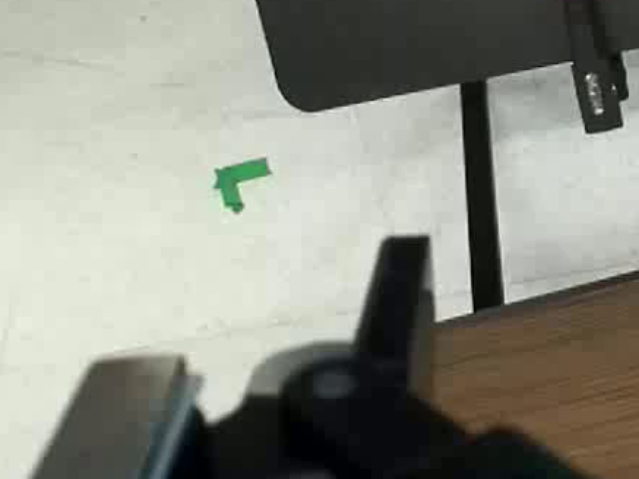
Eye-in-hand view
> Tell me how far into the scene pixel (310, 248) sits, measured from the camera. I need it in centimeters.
Pixel (310, 248) sits about 147.0 cm away.
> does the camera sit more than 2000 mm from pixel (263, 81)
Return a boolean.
False
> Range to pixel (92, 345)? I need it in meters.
It's roughly 1.602 m from the lens.
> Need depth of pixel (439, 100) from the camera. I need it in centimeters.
Its depth is about 135.6 cm.
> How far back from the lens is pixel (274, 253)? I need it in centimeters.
Close to 148.6 cm.
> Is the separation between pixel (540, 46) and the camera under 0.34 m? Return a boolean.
False
